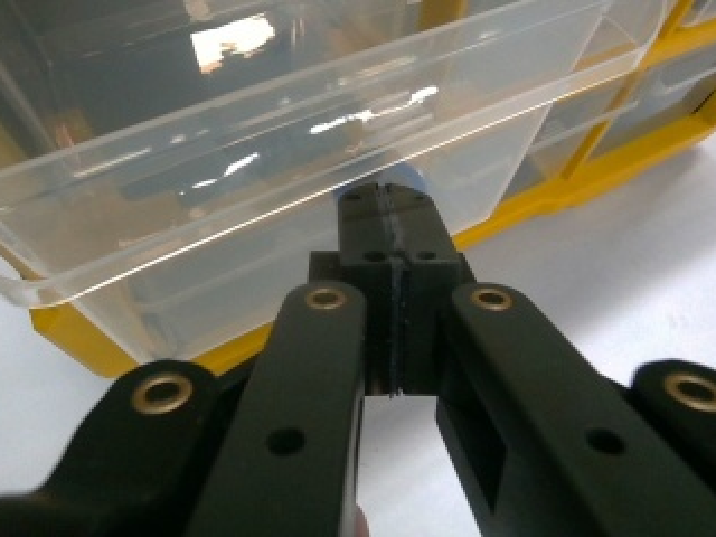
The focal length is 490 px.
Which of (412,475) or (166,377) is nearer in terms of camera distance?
(166,377)

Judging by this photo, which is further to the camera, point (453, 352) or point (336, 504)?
point (453, 352)

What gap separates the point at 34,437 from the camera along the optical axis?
0.224 m

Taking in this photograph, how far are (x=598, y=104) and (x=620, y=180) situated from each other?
11.7cm

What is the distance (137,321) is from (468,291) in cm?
10.3

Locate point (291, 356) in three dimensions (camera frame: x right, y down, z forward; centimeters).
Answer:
(-0.9, 1.3, 7.0)

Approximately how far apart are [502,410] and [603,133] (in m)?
0.237

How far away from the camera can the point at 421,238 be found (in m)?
0.101

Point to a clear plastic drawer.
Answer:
[247,144]

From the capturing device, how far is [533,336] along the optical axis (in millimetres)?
74

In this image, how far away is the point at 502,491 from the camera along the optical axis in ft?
0.221

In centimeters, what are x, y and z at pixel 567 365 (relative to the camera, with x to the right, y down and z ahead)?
(2.9, 1.3, 6.7)

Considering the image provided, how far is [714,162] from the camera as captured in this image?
34.4 cm

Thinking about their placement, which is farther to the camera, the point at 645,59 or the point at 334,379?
the point at 645,59

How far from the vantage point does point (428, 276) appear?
3.63 inches

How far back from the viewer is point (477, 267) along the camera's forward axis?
288 millimetres

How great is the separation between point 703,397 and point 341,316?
0.170 ft

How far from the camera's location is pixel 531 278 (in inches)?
11.30
